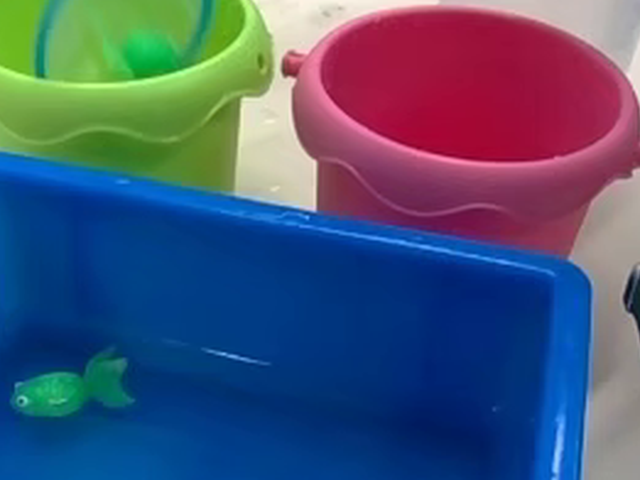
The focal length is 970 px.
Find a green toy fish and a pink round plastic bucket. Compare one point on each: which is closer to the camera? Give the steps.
Green toy fish: pixel (55, 393), depth ≈ 30.0 cm
Pink round plastic bucket: pixel (481, 123), depth ≈ 35.2 cm
Compare the depths: 30.0 < 35.2
Closer: green toy fish
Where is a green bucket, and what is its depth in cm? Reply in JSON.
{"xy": [158, 128], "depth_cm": 29.5}
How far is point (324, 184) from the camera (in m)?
0.298
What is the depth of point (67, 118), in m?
0.292
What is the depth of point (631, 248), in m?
0.380
